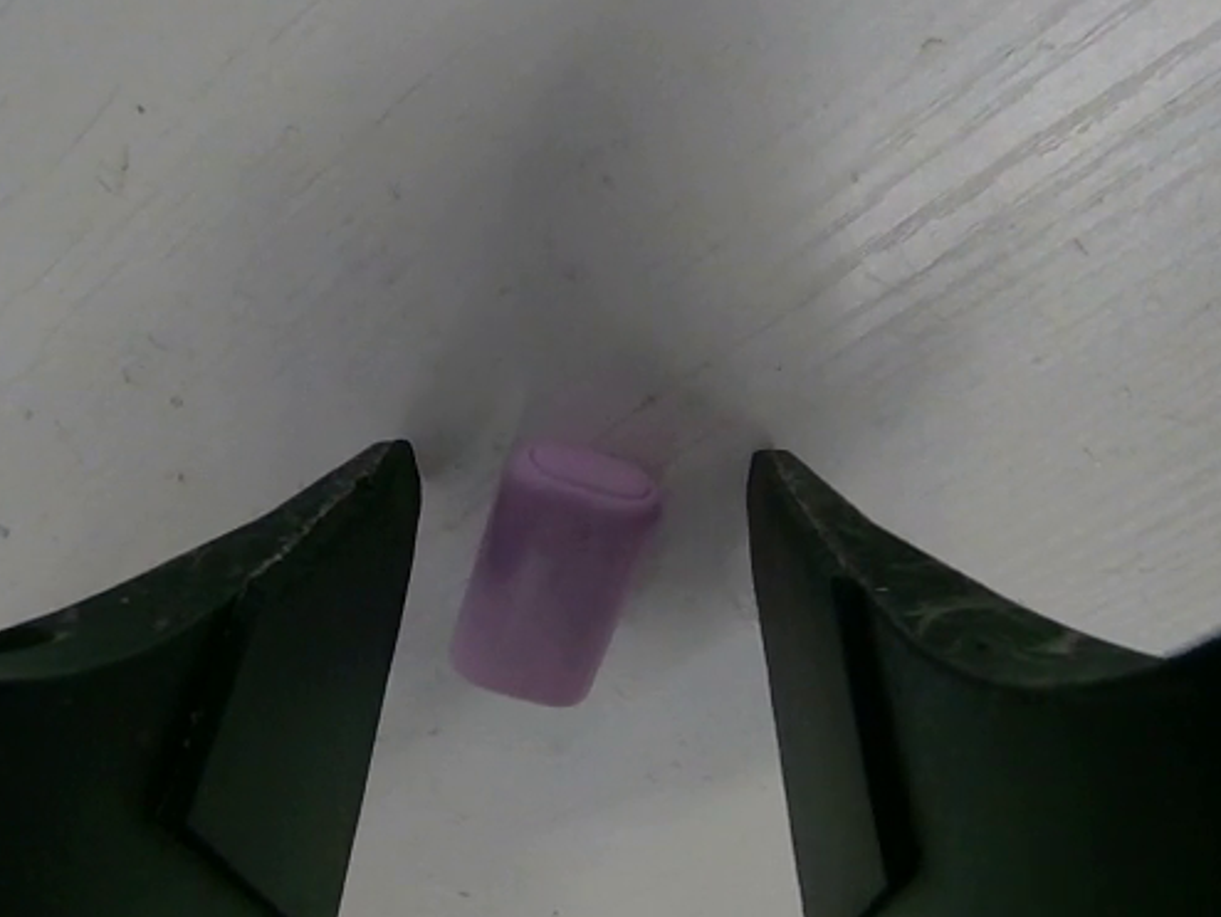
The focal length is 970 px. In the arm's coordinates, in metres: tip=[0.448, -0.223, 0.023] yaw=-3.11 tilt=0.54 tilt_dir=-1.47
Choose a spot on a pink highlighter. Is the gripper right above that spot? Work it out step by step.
Pink highlighter: pixel (574, 512)
Where the gripper would land: (579, 469)
Error right in the image ~ 0.001 m
Error up in the image ~ 0.000 m
Image right, in the arm's axes = (cos(yaw), sin(yaw)) = (cos(-3.11), sin(-3.11)) = (-1.000, -0.032)
Image up, in the arm's axes = (-sin(yaw), cos(yaw)) = (0.032, -1.000)
Move = error right * image right + error up * image up = 0.001 * (-1.000, -0.032) + 0.000 * (0.032, -1.000) = (-0.001, 0.000) m
Target = tip + move = (0.448, -0.223) + (-0.001, 0.000) = (0.447, -0.223) m
Length of the move = sqrt((-0.001)**2 + 0.000**2) = 0.001 m
Lined up (within 0.02 m)? 0.001 < 0.02, so yes
